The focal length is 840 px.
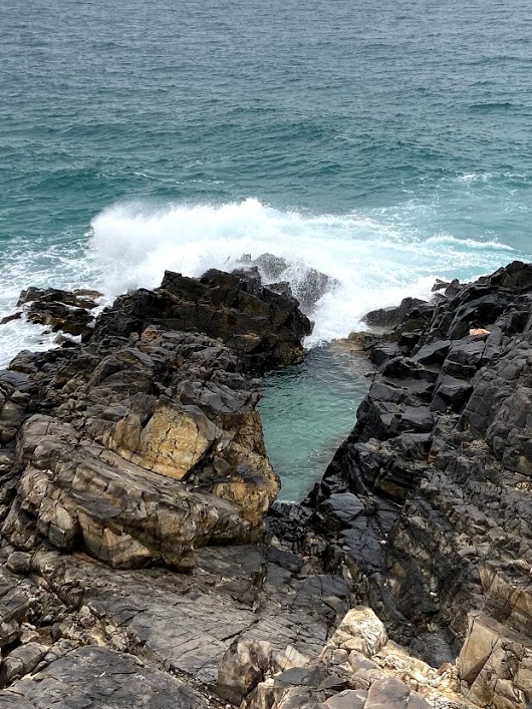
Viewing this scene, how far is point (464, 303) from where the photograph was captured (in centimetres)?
3053

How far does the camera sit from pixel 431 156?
200 feet

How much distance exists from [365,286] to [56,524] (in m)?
23.9

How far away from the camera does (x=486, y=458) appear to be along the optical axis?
20704 mm

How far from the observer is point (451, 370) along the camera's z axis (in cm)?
2606

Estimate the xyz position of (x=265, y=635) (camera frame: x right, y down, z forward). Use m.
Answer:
(0.03, 5.13, 15.97)

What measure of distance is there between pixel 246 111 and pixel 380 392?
53507 millimetres

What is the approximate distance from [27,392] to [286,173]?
37.5 meters

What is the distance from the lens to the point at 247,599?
17956 millimetres

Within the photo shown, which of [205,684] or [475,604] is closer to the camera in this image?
[205,684]

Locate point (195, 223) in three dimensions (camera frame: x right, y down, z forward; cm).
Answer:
(-386, -730, 4599)

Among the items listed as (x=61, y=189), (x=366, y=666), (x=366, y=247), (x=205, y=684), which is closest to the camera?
(x=366, y=666)

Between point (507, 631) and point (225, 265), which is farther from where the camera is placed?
point (225, 265)

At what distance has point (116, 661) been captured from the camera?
13.5 metres

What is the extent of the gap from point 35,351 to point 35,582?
49.6ft

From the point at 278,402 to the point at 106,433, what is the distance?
11858mm

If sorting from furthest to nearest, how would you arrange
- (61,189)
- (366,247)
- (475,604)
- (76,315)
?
(61,189), (366,247), (76,315), (475,604)

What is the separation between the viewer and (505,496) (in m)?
19.1

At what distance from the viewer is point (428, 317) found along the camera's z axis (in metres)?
33.5

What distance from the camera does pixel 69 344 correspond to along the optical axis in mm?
32964

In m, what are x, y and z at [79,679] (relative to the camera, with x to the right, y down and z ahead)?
(-2.66, 4.66, 12.82)

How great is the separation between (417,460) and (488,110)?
59584 millimetres

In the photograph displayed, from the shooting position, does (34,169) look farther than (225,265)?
Yes
